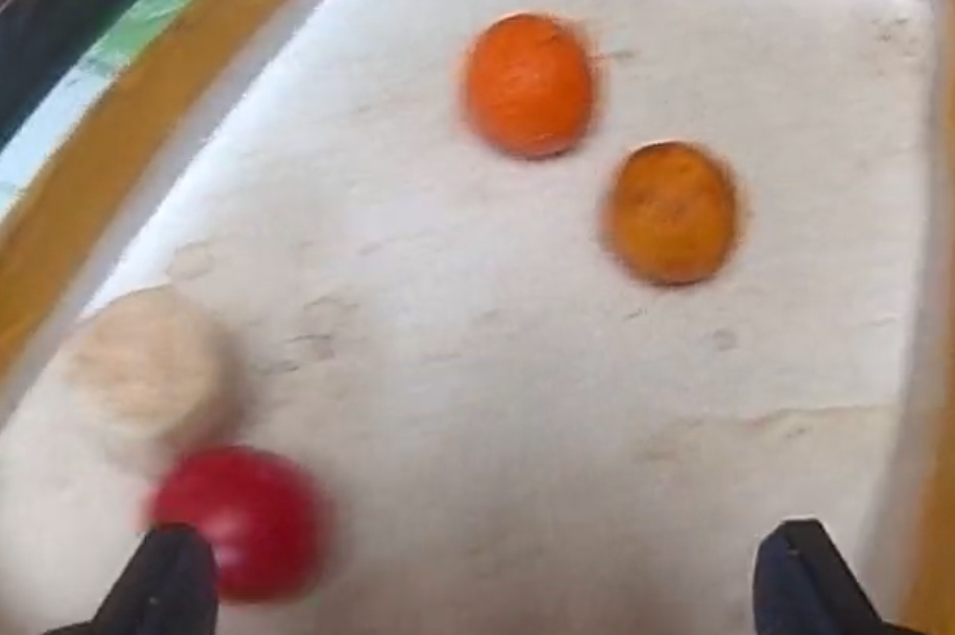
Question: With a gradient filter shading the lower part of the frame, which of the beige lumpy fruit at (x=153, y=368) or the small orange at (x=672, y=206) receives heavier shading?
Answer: the beige lumpy fruit

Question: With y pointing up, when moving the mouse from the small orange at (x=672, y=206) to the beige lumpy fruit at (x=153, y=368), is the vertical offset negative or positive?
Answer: negative

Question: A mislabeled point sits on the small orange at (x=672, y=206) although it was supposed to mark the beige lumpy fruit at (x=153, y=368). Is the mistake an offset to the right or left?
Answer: right

